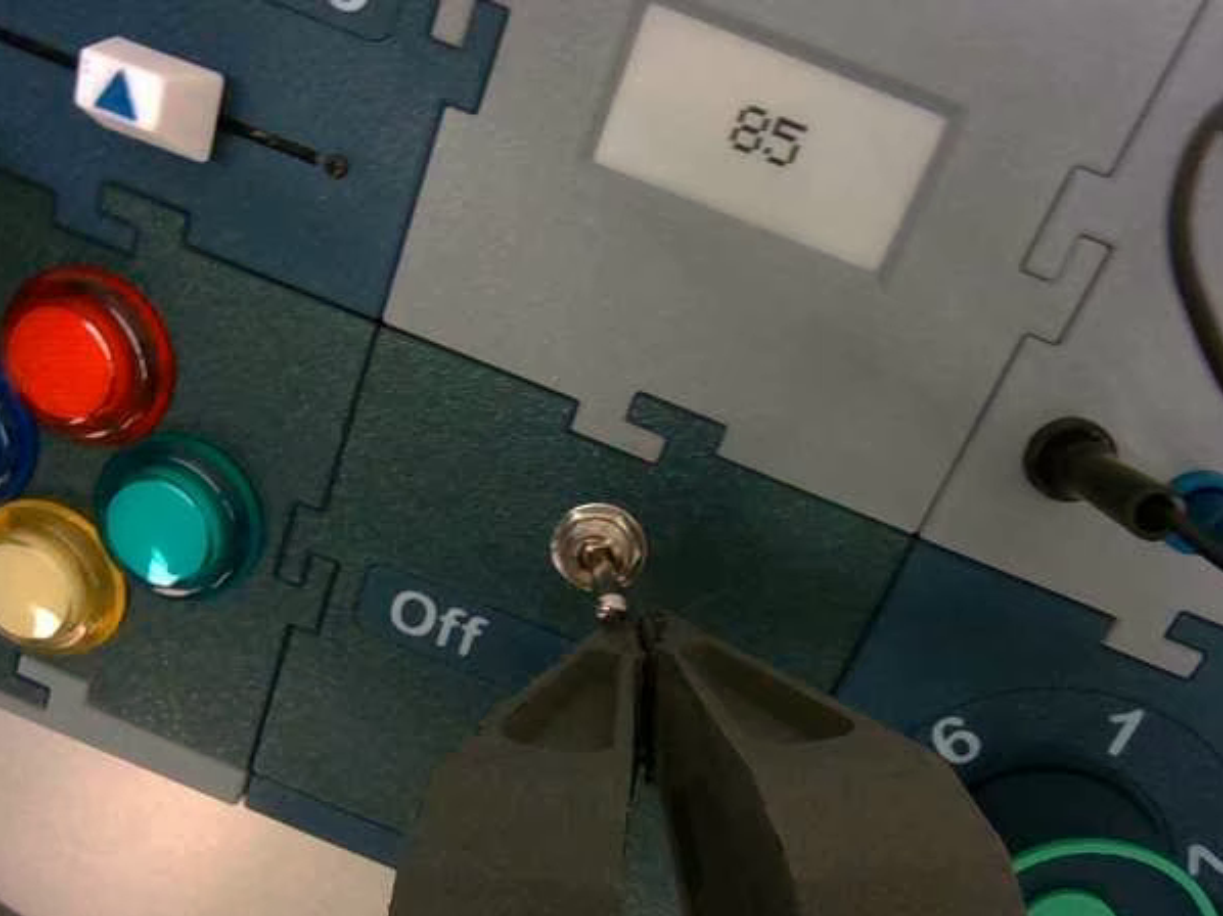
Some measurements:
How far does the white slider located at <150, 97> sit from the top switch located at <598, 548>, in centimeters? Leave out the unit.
10.0
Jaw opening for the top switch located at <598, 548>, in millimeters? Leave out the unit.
18
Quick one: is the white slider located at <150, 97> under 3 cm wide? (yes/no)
yes
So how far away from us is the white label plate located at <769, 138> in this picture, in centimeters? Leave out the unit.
13.5
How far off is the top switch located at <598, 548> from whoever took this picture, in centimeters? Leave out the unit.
15.5
